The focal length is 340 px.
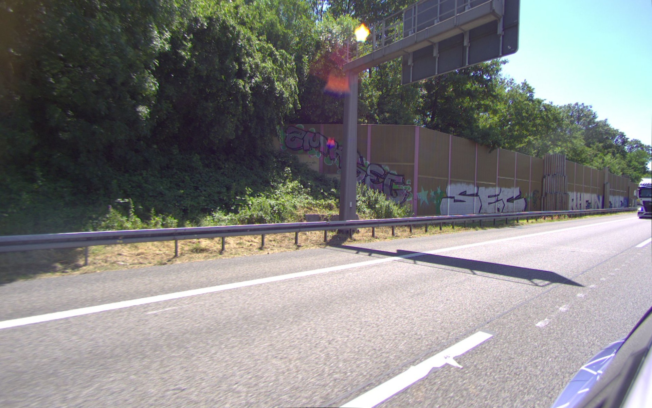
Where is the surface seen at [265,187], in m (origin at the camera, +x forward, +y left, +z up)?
(15.54, 2.61, 0.54)

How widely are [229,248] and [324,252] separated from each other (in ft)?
9.85

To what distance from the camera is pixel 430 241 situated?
12185mm

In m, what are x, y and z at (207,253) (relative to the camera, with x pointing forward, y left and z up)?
(9.61, 3.26, -1.45)

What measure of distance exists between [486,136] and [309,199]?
1700 centimetres

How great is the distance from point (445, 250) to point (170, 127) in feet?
37.4

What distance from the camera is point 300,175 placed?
18.5 metres

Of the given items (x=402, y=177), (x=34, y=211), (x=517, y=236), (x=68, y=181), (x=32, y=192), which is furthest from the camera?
(x=402, y=177)

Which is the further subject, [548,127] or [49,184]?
[548,127]

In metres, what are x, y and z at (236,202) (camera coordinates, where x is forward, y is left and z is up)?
(12.92, 3.27, -0.07)

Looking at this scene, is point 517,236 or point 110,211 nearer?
point 110,211

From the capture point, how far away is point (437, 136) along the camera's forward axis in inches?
883

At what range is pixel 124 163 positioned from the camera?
12.9m

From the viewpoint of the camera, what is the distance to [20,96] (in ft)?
37.2

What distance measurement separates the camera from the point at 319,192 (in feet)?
55.9

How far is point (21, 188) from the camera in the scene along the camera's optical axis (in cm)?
963

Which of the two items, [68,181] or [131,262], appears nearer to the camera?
[131,262]

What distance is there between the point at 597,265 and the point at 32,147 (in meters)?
16.8

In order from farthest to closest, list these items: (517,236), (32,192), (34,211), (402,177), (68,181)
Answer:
(402,177) > (517,236) > (68,181) > (32,192) > (34,211)

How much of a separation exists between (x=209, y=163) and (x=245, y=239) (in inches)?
229

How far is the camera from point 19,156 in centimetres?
1083

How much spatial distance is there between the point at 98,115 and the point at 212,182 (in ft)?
14.9

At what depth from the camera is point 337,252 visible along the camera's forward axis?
961cm
